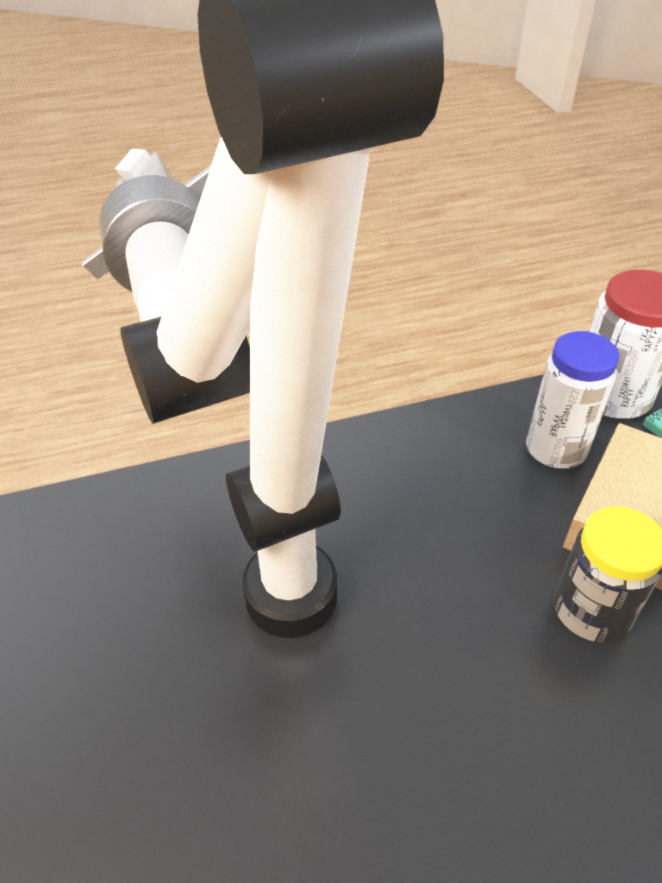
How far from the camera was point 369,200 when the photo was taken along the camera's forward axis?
2.48m

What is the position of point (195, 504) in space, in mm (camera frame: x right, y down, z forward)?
(-128, 59, 694)

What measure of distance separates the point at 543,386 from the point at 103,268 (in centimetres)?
39.3

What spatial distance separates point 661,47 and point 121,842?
351.1 cm

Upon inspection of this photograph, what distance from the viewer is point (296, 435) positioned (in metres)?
0.41

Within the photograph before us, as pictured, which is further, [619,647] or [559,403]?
[559,403]

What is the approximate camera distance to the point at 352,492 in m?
0.70

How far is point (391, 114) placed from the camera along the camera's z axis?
243mm

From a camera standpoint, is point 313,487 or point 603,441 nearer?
point 313,487

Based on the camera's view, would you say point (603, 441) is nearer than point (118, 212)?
No

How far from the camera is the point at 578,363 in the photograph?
0.63 metres

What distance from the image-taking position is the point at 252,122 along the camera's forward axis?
23.2 cm

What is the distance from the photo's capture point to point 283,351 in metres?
0.35

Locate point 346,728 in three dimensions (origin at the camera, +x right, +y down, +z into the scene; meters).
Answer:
(0.011, 0.212, 0.547)

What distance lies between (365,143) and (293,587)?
15.17 inches

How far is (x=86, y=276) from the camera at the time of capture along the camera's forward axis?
2192 millimetres

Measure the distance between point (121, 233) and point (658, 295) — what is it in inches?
19.06
